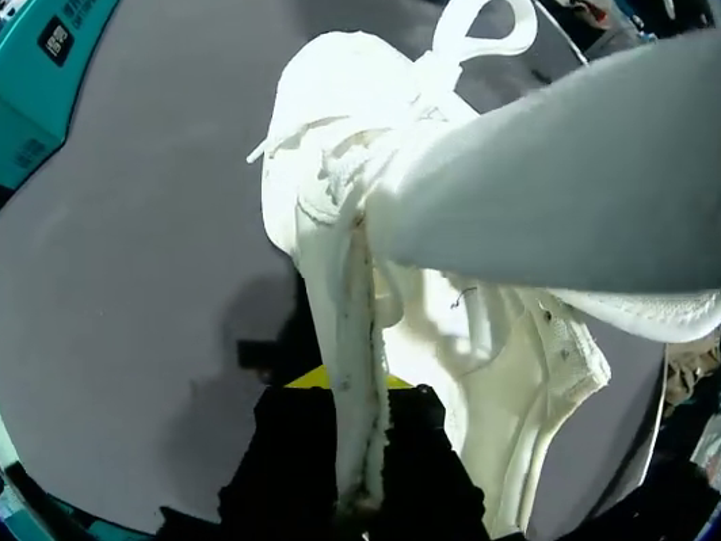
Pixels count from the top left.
Query: camera to the spot at pixel <275, 286> distance pls
(a) 16.2 centimeters (b) 35.3 centimeters
Result: (a)
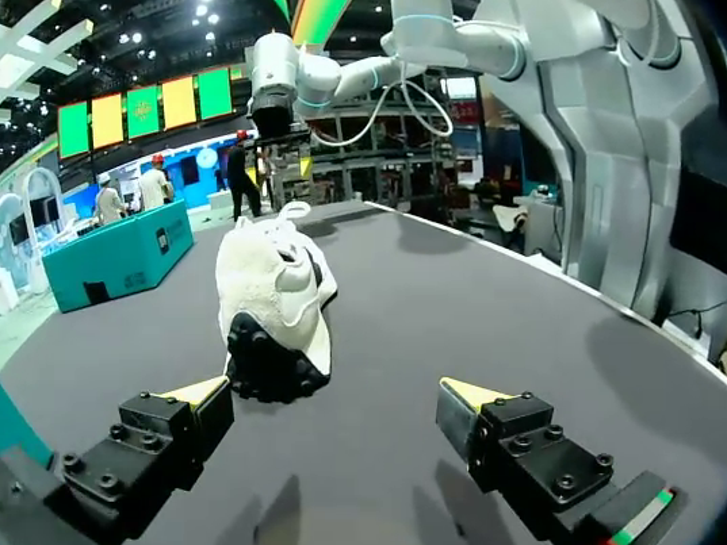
Query: camera to the spot at pixel <539, 269> distance pls
(a) 25.8 centimeters (b) 55.5 centimeters (c) 81.4 centimeters (d) 37.8 centimeters
Result: (d)
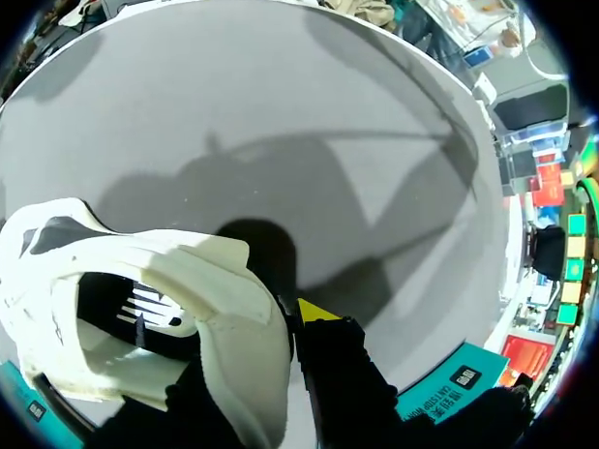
Query: camera to the spot at pixel <364, 130> distance pls
(a) 4.2 centimeters (b) 18.8 centimeters (c) 8.9 centimeters
Result: (b)
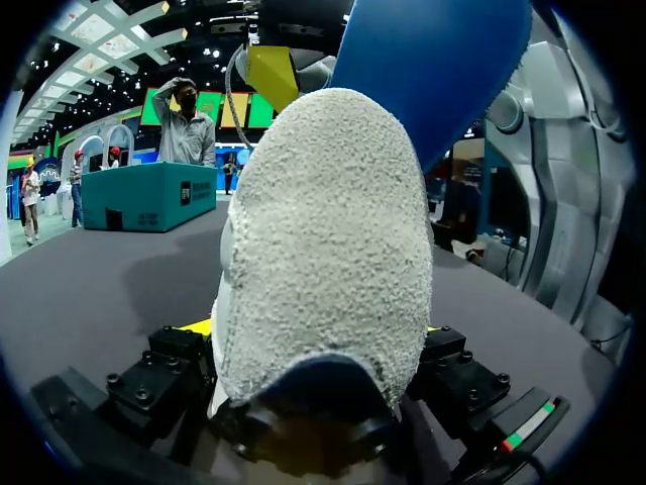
Query: camera to the spot at pixel <153, 245> distance pls
(a) 18.2 centimeters (b) 11.8 centimeters (c) 28.1 centimeters
Result: (c)
